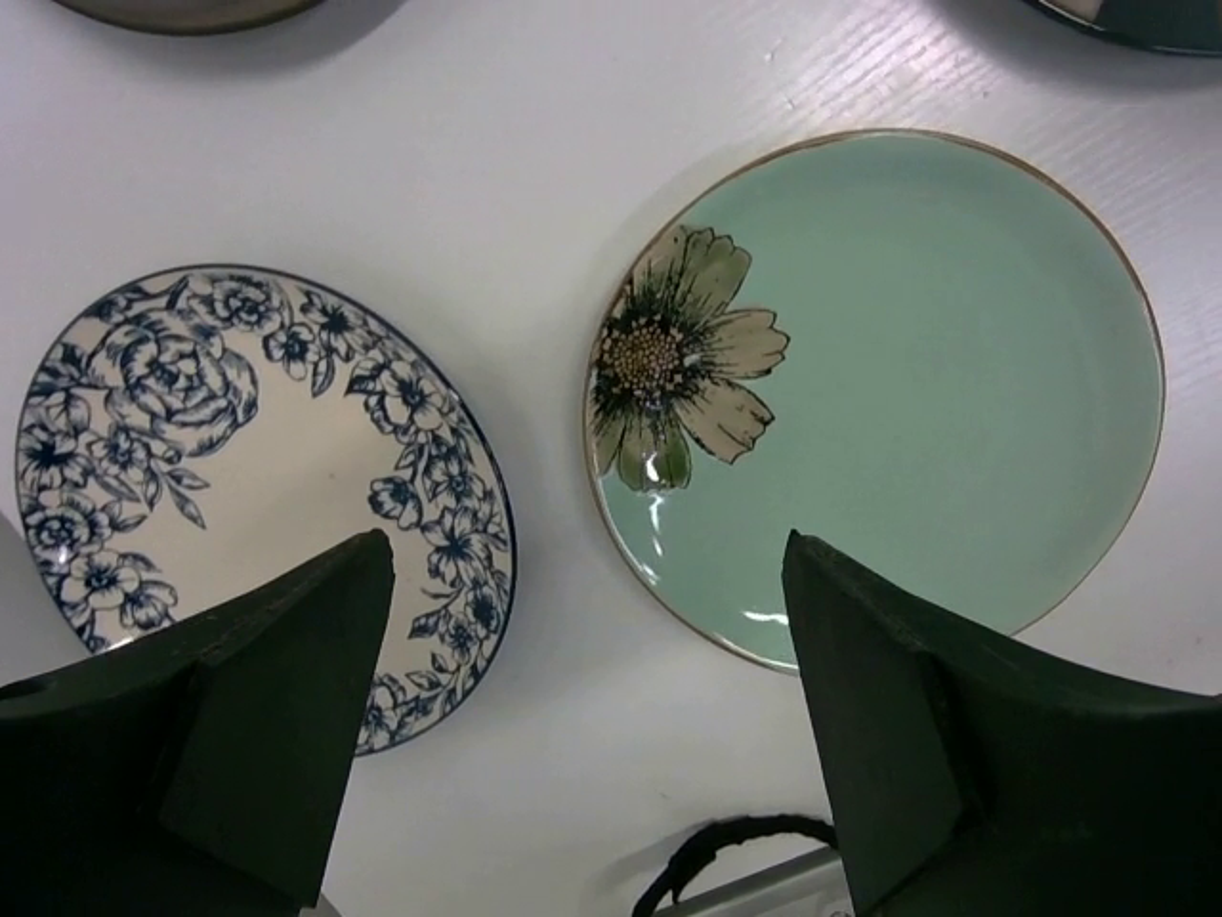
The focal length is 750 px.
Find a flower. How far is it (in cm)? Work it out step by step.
Position in the image: (673, 352)
Opposite edges: (662, 487), (714, 233)
Size in pixels = sqrt((714 - 662)**2 + (487 - 233)**2) = 259 px
Actual size ~ 9.6 cm
Depth = focal length * actual size / size in pixels = 750 * 9.6 / 259 = 27.8 cm
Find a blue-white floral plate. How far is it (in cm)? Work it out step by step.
Position in the image: (226, 419)
Opposite edges: (27, 399), (514, 585)
Size in pixels = sqrt((514 - 27)**2 + (585 - 399)**2) = 521 px
Actual size ~ 21.2 cm
Depth = focal length * actual size / size in pixels = 750 * 21.2 / 521 = 30.5 cm
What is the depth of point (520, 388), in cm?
29.7
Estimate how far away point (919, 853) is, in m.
0.085
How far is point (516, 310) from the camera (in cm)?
28.8
